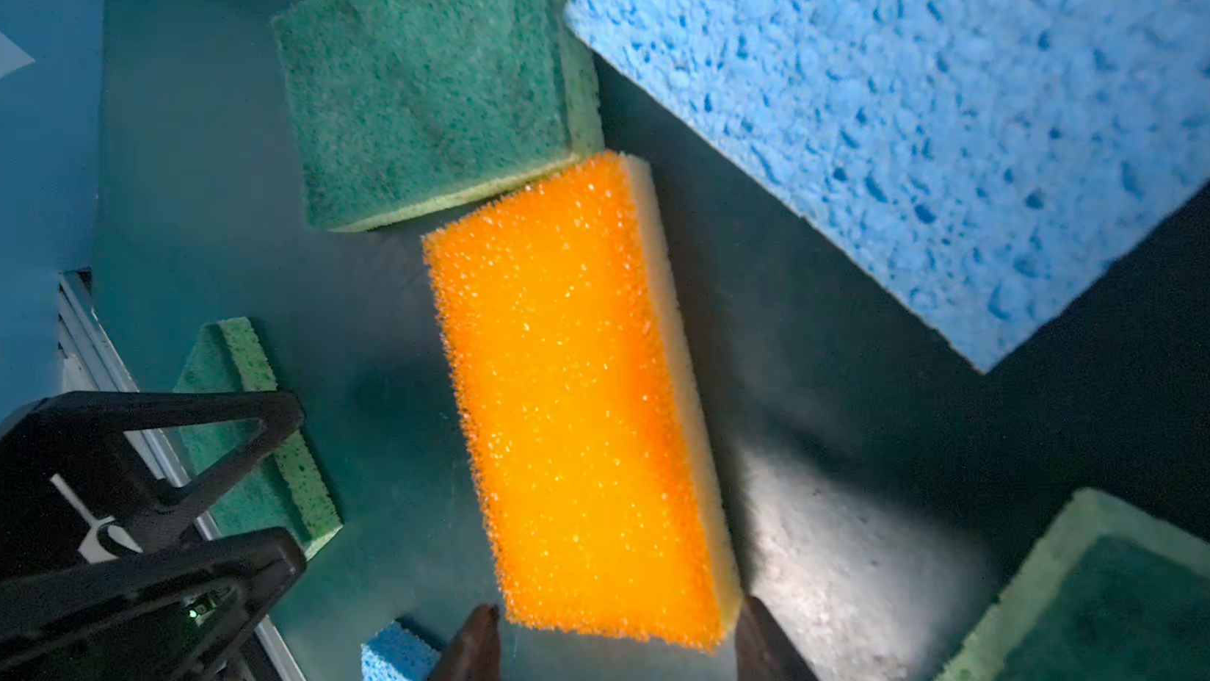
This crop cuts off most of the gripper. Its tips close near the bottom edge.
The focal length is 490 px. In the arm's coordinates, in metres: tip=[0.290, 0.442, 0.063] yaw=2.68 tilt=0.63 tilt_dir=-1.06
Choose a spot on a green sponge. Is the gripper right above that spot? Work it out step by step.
Green sponge: pixel (439, 70)
Going straight down, the gripper lands at: (663, 576)
Gap right in the picture ≈ -0.069 m
Gap up in the picture ≈ 0.119 m
Picture right, in the arm's axes = (cos(yaw), sin(yaw)) = (cos(2.68), sin(2.68)) = (-0.895, 0.445)
Picture up, in the arm's axes = (-sin(yaw), cos(yaw)) = (-0.445, -0.895)
Move = gap right · picture right + gap up · picture up = -0.069 · (-0.895, 0.445) + 0.119 · (-0.445, -0.895) = (0.009, -0.137) m
Target = tip + move = (0.290, 0.442) + (0.009, -0.137) = (0.299, 0.305) m
Distance to move = √(0.009² + (-0.137)²) = 0.137 m
Lined up (within 0.02 m)? 0.137 ≥ 0.02, so no
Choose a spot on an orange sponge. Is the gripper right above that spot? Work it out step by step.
Orange sponge: pixel (552, 275)
Going straight down, the gripper lands at: (663, 576)
Gap right in the picture ≈ -0.029 m
Gap up in the picture ≈ 0.066 m
Picture right, in the arm's axes = (cos(yaw), sin(yaw)) = (cos(2.68), sin(2.68)) = (-0.895, 0.445)
Picture up, in the arm's axes = (-sin(yaw), cos(yaw)) = (-0.445, -0.895)
Move = gap right · picture right + gap up · picture up = -0.029 · (-0.895, 0.445) + 0.066 · (-0.445, -0.895) = (-0.003, -0.072) m
Target = tip + move = (0.290, 0.442) + (-0.003, -0.072) = (0.287, 0.370) m
Distance to move = √((-0.003)² + (-0.072)²) = 0.072 m
Lined up (within 0.02 m)? 0.072 ≥ 0.02, so no
